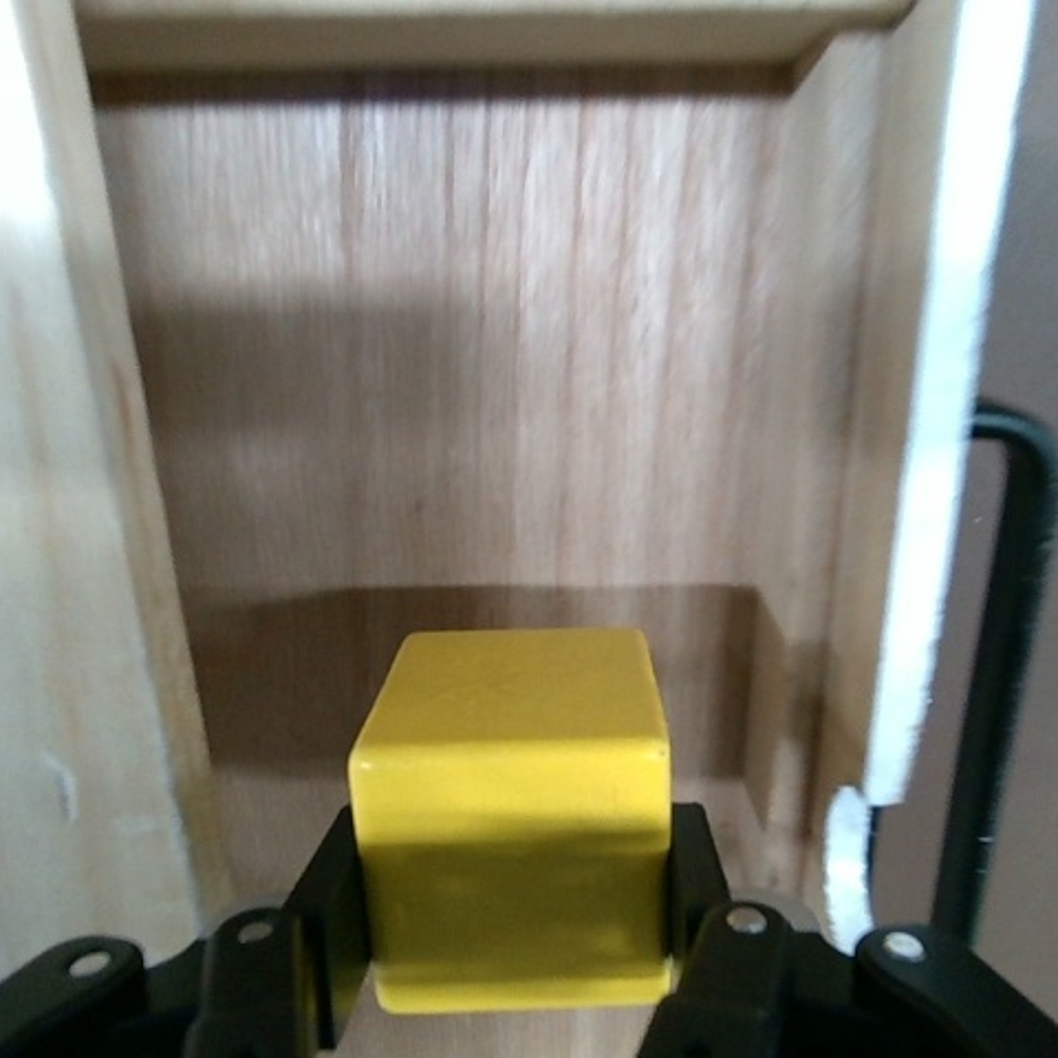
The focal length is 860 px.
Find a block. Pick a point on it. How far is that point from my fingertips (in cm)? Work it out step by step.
Where the fingertips would meet: at (522, 843), depth: about 16.4 cm
Block: at (512, 816), depth: about 13.2 cm
Forward = object depth - fingertip depth = 13.2 - 16.4 = -3.2 cm
Right of the fingertips: about 0.1 cm
Down from the fingertips: about -1.6 cm
Straight-line distance = sqrt(forward^2 + right^2 + down^2) = sqrt((-3.2)^2 + 0.1^2 + (-1.6)^2) = 3.6 cm
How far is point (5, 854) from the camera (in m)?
0.155
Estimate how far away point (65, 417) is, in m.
0.126
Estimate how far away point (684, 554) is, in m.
0.201
